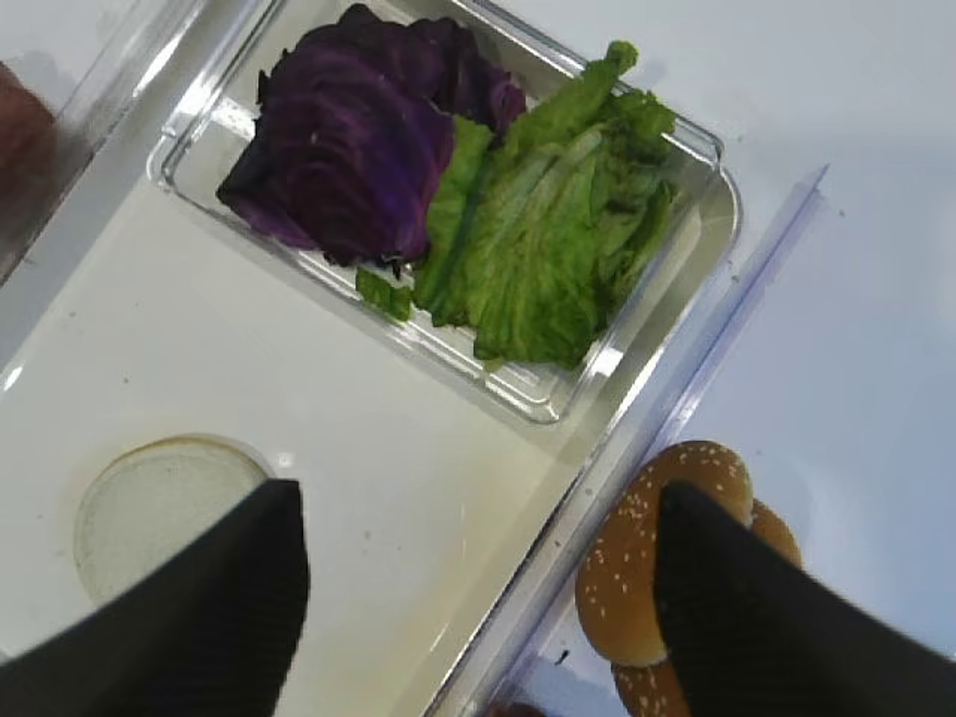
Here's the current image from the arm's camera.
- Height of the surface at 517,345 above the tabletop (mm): 32
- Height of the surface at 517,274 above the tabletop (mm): 29
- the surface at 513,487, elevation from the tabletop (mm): 0
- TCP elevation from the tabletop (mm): 215
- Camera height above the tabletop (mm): 336
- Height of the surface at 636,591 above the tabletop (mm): 79
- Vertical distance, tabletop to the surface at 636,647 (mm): 77
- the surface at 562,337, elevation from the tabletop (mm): 37
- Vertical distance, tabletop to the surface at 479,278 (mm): 19
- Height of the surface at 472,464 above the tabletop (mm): 0
